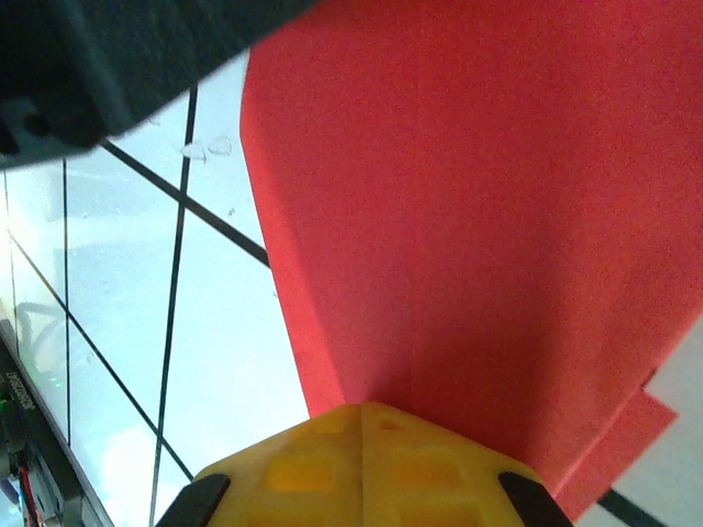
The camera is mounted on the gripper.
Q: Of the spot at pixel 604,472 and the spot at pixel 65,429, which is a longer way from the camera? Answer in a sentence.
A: I think the spot at pixel 65,429.
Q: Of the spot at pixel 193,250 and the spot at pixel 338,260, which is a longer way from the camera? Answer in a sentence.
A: I think the spot at pixel 193,250.
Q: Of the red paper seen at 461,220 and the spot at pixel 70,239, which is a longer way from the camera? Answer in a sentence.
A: I think the spot at pixel 70,239.
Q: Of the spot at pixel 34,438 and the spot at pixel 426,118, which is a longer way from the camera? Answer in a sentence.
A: I think the spot at pixel 34,438.
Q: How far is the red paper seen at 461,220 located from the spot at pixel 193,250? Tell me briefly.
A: Estimated: 3.5 inches.
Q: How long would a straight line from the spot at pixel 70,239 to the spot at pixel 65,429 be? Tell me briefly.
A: Close to 5.3 inches.
